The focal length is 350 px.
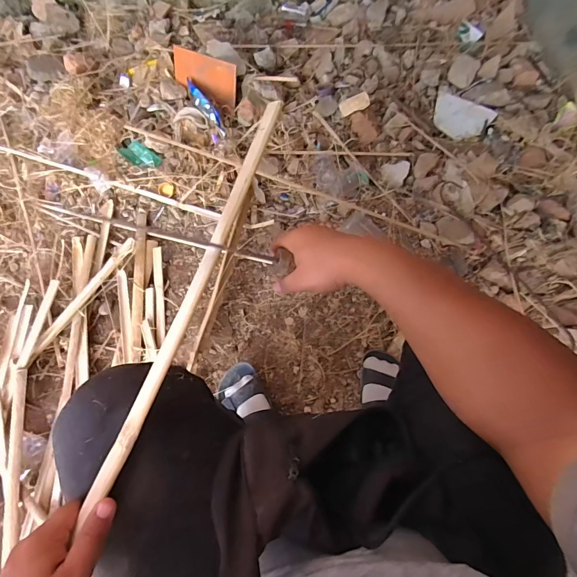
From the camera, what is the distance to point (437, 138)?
37.53 inches

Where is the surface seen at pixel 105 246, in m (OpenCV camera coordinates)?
(-0.475, -0.110, 0.897)

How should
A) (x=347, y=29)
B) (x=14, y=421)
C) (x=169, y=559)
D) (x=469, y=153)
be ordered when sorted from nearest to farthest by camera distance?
(x=169, y=559)
(x=14, y=421)
(x=469, y=153)
(x=347, y=29)

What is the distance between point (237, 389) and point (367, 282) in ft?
1.527

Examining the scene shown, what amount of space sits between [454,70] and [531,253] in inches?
24.09

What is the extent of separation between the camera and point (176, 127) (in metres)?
0.940

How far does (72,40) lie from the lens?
111.0 cm

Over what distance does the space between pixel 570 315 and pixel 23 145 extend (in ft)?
4.640

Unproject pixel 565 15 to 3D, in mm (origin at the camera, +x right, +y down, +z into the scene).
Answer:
(781, -772, 977)

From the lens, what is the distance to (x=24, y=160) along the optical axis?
941mm

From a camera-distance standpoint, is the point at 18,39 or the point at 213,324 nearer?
the point at 213,324

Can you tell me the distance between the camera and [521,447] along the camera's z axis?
0.273m

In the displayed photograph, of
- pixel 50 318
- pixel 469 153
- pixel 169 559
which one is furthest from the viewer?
pixel 469 153

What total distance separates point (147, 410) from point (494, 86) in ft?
3.874

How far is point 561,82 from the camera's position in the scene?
0.991 metres

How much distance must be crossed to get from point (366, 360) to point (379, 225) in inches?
13.74

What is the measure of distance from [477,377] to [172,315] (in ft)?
2.315

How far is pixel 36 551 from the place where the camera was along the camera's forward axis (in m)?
0.294

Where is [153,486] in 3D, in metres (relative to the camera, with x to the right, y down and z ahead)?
(-0.139, 0.203, 0.355)

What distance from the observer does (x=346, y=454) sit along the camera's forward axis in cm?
35.0

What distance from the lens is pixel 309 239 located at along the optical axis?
0.394 m

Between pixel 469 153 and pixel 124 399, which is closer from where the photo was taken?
pixel 124 399

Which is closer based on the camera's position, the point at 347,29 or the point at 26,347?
the point at 26,347
